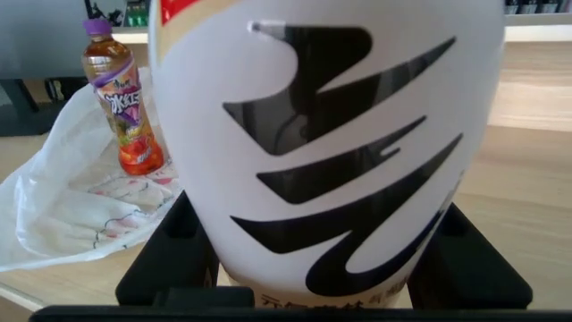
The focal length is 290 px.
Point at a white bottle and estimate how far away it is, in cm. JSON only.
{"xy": [330, 153], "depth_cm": 5.2}
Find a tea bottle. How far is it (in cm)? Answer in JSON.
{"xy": [120, 102], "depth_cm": 40.0}
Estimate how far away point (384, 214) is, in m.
0.061
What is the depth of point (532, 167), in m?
0.401
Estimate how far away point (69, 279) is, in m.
0.303
